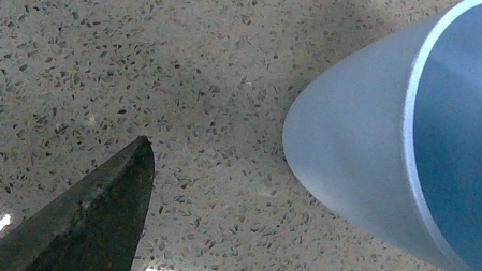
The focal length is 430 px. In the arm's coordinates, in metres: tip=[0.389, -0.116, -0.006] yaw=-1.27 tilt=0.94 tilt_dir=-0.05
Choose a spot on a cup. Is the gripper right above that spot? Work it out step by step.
Cup: at (400, 137)
Spot straight below the gripper: (220, 183)
Error right in the picture ~ 0.008 m
Error up in the picture ~ 0.003 m
Picture right, in the arm's axes = (cos(yaw), sin(yaw)) = (cos(-1.27), sin(-1.27)) = (0.296, -0.955)
Picture up, in the arm's axes = (-sin(yaw), cos(yaw)) = (0.955, 0.296)
Move = error right * picture right + error up * picture up = 0.008 * (0.296, -0.955) + 0.003 * (0.955, 0.296) = (0.005, -0.007) m
Goal = tip + move = (0.389, -0.116) + (0.005, -0.007) = (0.394, -0.123) m
Length of the move = sqrt(0.005**2 + (-0.007)**2) = 0.009 m
Lined up (within 0.02 m)? 0.009 < 0.02, so yes
